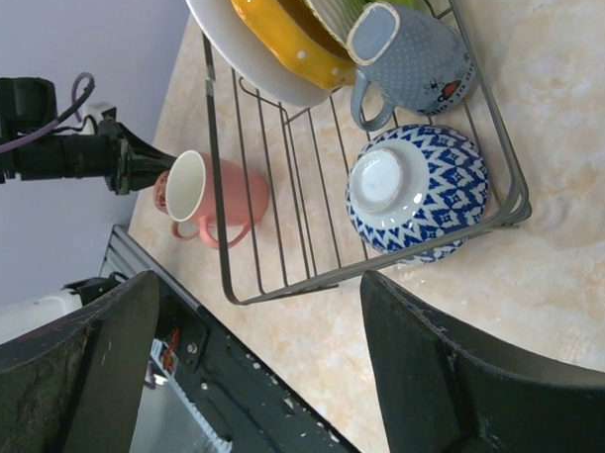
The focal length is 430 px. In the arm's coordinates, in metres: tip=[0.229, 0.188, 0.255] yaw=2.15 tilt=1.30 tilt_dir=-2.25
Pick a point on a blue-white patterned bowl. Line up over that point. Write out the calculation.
Blue-white patterned bowl: at (418, 173)
Where the gripper would land: (510, 312)
Gap right in the picture: about -0.022 m
Gap up in the picture: about 0.094 m
Picture right, in the arm's axes = (cos(yaw), sin(yaw)) = (cos(2.15), sin(2.15)) = (-0.547, 0.837)
Picture up, in the arm's axes = (-sin(yaw), cos(yaw)) = (-0.837, -0.547)
Move = gap right * picture right + gap up * picture up = -0.022 * (-0.547, 0.837) + 0.094 * (-0.837, -0.547) = (-0.067, -0.070) m
Goal = tip + move = (0.229, 0.188) + (-0.067, -0.070) = (0.162, 0.118) m
Length of the move = sqrt((-0.067)^2 + (-0.070)^2) = 0.097 m
Lined up before moving (within 0.02 m)? 0.097 >= 0.02, so no
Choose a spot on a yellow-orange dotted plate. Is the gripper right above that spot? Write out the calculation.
Yellow-orange dotted plate: at (272, 10)
Where the gripper would land: (510, 312)
Gap right in the picture: about -0.075 m
Gap up in the picture: about 0.215 m
Picture right, in the arm's axes = (cos(yaw), sin(yaw)) = (cos(2.15), sin(2.15)) = (-0.547, 0.837)
Picture up, in the arm's axes = (-sin(yaw), cos(yaw)) = (-0.837, -0.547)
Move = gap right * picture right + gap up * picture up = -0.075 * (-0.547, 0.837) + 0.215 * (-0.837, -0.547) = (-0.139, -0.180) m
Goal = tip + move = (0.229, 0.188) + (-0.139, -0.180) = (0.090, 0.008) m
Length of the move = sqrt((-0.139)^2 + (-0.180)^2) = 0.227 m
Lined up (within 0.02 m)? 0.227 >= 0.02, so no
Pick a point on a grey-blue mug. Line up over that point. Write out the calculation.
Grey-blue mug: at (406, 49)
Where the gripper would land: (510, 312)
Gap right in the picture: about -0.005 m
Gap up in the picture: about 0.172 m
Picture right, in the arm's axes = (cos(yaw), sin(yaw)) = (cos(2.15), sin(2.15)) = (-0.547, 0.837)
Picture up, in the arm's axes = (-sin(yaw), cos(yaw)) = (-0.837, -0.547)
Move = gap right * picture right + gap up * picture up = -0.005 * (-0.547, 0.837) + 0.172 * (-0.837, -0.547) = (-0.141, -0.098) m
Goal = tip + move = (0.229, 0.188) + (-0.141, -0.098) = (0.088, 0.090) m
Length of the move = sqrt((-0.141)^2 + (-0.098)^2) = 0.172 m
Lined up before moving (within 0.02 m)? 0.172 >= 0.02, so no
